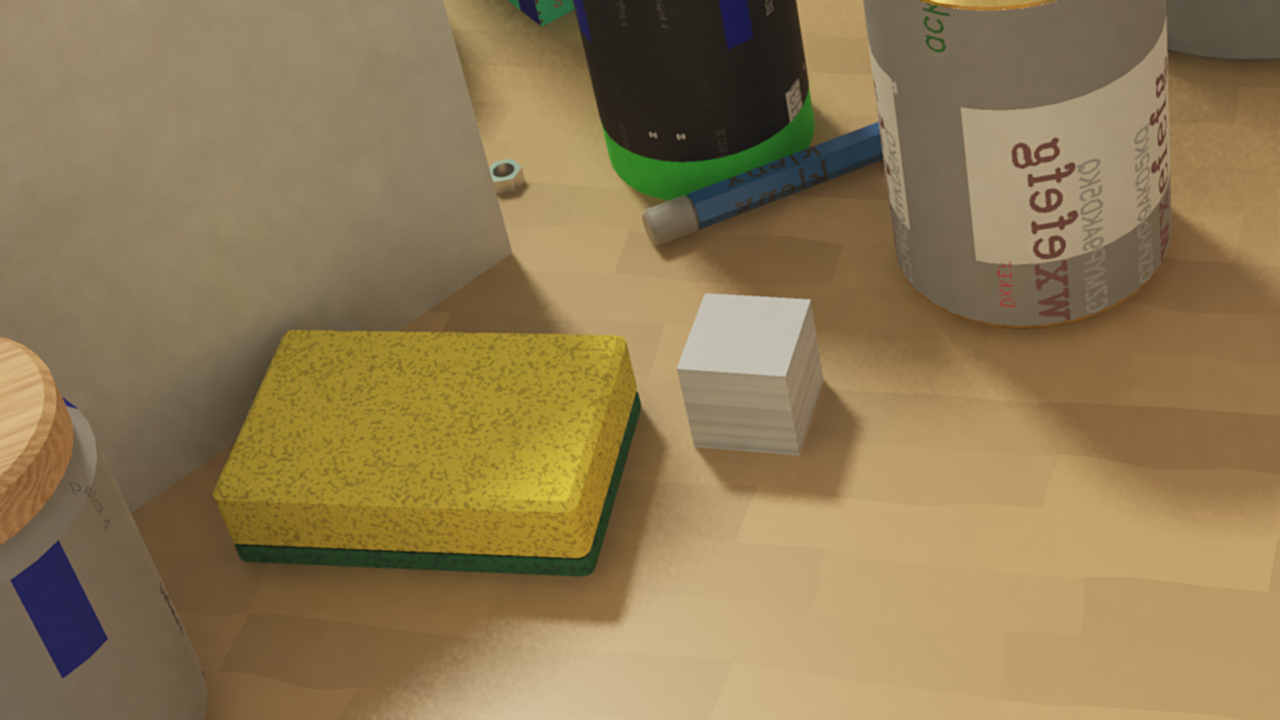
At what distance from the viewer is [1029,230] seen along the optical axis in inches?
23.37

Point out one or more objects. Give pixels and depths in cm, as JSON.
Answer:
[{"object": "block", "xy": [751, 373], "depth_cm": 58.7}, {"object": "sponge", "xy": [433, 452], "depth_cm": 58.8}]

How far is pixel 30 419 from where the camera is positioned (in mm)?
497

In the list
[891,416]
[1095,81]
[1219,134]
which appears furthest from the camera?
[1219,134]

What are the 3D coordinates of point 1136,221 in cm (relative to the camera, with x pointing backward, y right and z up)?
(-60.4, 12.7, 3.5)

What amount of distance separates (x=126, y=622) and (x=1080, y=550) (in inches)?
8.77

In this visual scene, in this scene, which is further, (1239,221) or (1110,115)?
(1239,221)

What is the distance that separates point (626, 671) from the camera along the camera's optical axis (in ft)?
1.840

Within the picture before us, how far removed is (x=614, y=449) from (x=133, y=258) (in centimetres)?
13.0

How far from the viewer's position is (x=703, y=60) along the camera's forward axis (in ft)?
2.132

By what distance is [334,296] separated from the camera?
0.644m

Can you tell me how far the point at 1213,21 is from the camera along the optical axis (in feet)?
2.221

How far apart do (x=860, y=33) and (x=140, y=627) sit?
313 millimetres

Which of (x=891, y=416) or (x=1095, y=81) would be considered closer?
(x=1095, y=81)

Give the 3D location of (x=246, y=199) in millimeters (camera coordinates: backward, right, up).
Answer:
(-609, -101, 41)

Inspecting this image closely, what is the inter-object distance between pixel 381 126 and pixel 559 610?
0.141 m

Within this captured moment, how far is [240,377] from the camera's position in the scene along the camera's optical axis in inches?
24.97

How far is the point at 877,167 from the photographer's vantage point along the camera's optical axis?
0.682 metres
